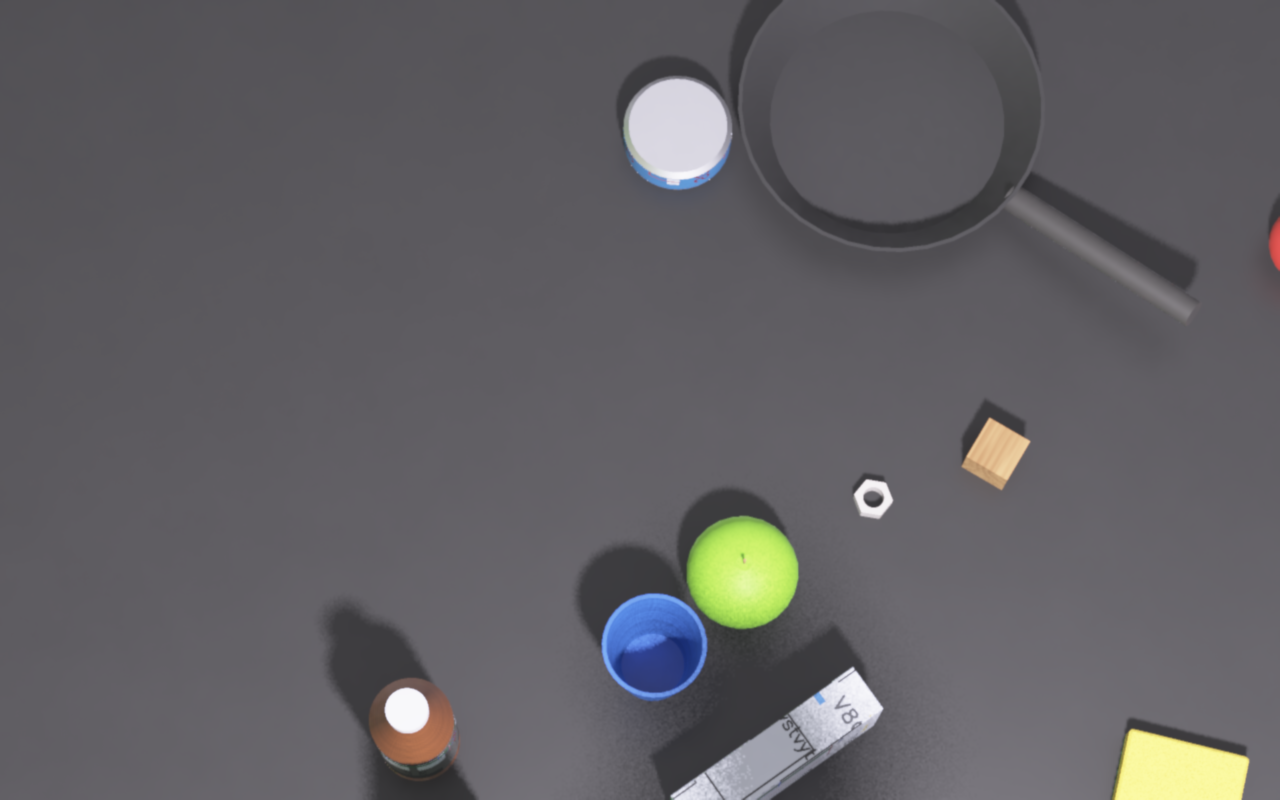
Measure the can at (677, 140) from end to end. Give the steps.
Actual span ≈ 9.0 cm
Endpoints: (677, 76), (677, 189)
Apparent span = 189 - 76 = 113 px
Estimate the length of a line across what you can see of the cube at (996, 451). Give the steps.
Actual span ≈ 4.2 cm
Endpoints: (981, 477), (1009, 429)
Apparent span = √((1009 - 981)² + (477 - 429)²) = 56 px
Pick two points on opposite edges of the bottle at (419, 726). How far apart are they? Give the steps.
Actual span ≈ 5.9 cm
Endpoints: (378, 747), (451, 711)
Apparent span = √((451 - 378)² + (747 - 711)²) = 81 px
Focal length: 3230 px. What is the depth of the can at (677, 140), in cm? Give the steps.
Distance = focal length × actual span / apparent span = 3230 × 9.0 / 113 = 257.3 cm
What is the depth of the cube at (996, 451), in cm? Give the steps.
Distance = focal length × actual span / apparent span = 3230 × 4.2 / 56 = 242.2 cm
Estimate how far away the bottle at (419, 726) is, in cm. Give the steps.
Distance = focal length × actual span / apparent span = 3230 × 5.9 / 81 = 235.3 cm
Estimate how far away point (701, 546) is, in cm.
242.0
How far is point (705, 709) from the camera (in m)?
2.453
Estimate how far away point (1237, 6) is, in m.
2.592
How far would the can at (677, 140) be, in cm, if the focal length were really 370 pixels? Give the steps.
Distance = focal length × actual span / apparent span = 370 × 9.0 / 113 = 29.5 cm
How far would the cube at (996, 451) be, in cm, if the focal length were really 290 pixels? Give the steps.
Distance = focal length × actual span / apparent span = 290 × 4.2 / 56 = 21.8 cm
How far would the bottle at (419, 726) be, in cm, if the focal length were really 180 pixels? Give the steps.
Distance = focal length × actual span / apparent span = 180 × 5.9 / 81 = 13.1 cm
